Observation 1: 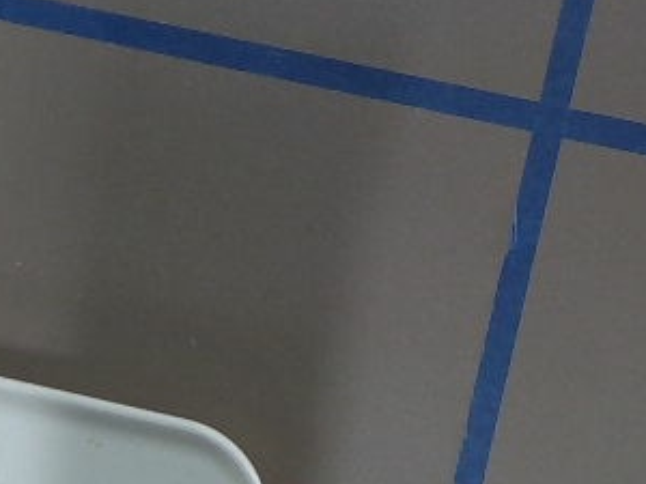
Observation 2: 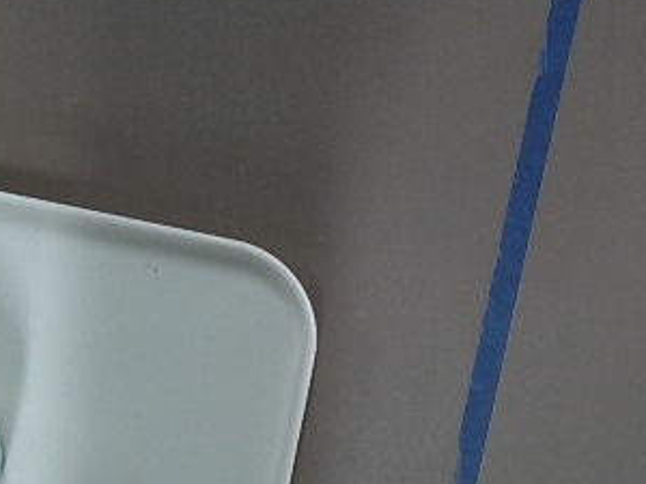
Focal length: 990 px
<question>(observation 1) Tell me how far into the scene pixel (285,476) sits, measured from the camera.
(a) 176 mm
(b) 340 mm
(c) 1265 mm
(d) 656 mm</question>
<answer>(b)</answer>
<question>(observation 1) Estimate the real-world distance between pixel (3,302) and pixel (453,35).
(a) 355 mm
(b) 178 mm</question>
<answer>(b)</answer>
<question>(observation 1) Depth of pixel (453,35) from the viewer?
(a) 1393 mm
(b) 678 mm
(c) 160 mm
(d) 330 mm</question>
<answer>(d)</answer>
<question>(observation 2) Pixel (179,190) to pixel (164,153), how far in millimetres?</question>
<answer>14 mm</answer>
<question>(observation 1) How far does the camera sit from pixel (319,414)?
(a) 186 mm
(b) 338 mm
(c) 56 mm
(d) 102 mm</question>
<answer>(b)</answer>
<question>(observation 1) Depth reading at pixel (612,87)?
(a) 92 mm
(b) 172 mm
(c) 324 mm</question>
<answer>(c)</answer>
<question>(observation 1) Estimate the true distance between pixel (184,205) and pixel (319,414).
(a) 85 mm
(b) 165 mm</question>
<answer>(a)</answer>
